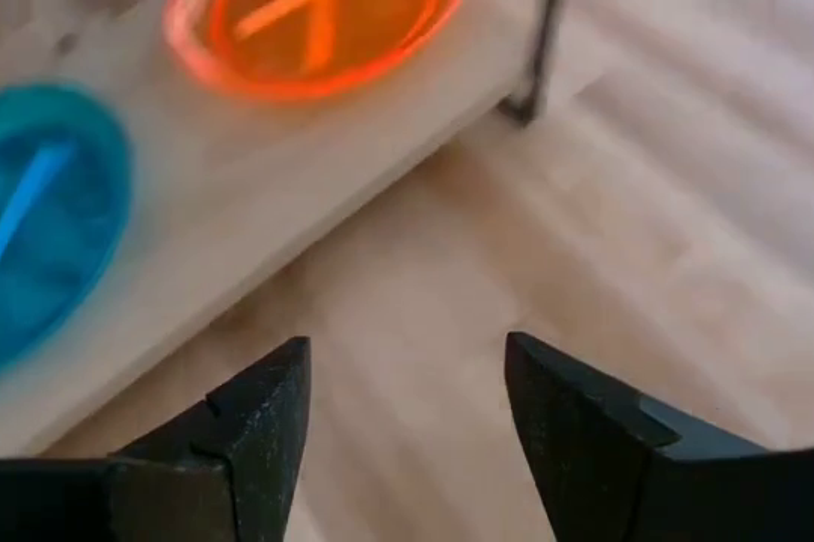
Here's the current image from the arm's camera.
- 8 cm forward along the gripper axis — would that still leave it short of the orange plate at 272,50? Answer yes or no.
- yes
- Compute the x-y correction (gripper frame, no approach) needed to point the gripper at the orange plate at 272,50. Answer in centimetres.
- 5.6 cm to the left, then 7.3 cm up
